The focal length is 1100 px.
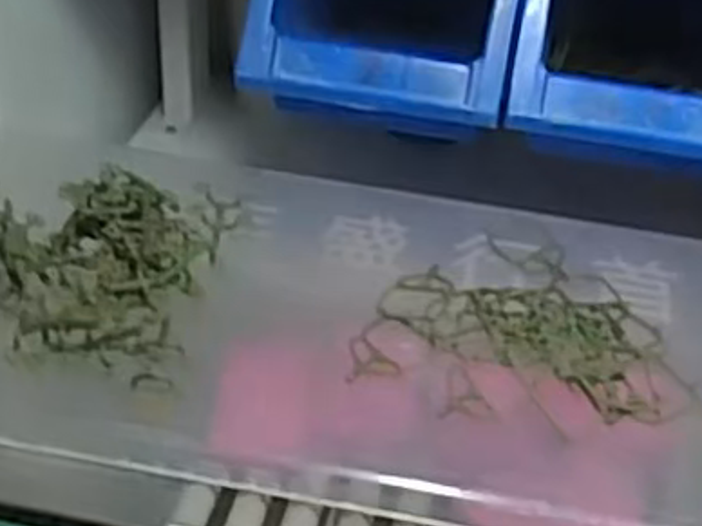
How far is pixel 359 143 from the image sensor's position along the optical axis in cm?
79.3

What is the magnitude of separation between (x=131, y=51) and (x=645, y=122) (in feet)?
1.177

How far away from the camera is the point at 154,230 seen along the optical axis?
17.31 inches

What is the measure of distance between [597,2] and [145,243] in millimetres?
273

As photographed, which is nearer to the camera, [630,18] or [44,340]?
[44,340]

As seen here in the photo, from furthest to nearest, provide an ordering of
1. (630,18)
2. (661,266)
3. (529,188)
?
(529,188) → (630,18) → (661,266)

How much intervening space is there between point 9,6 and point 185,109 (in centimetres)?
19.1

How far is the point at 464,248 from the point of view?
0.469m

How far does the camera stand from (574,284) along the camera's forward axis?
449mm

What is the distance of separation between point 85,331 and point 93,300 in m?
0.016

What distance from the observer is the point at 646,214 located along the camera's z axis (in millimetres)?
744

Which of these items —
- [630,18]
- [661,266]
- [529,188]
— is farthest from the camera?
[529,188]

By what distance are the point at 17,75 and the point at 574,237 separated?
1.016ft

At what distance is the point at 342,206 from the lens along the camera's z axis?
484 mm

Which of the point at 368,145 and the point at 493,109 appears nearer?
the point at 493,109

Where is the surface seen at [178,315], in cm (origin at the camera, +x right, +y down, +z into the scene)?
(-6.6, 2.0, 42.4)

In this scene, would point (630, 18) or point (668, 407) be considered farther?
point (630, 18)

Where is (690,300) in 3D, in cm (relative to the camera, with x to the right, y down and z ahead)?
(14.1, 1.6, 45.0)

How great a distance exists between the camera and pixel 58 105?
63.8 centimetres

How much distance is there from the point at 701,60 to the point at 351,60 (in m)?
0.186

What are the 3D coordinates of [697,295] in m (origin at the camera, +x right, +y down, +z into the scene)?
(0.145, 0.014, 0.453)

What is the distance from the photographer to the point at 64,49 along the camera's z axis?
24.80 inches

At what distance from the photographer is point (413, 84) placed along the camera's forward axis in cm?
49.9
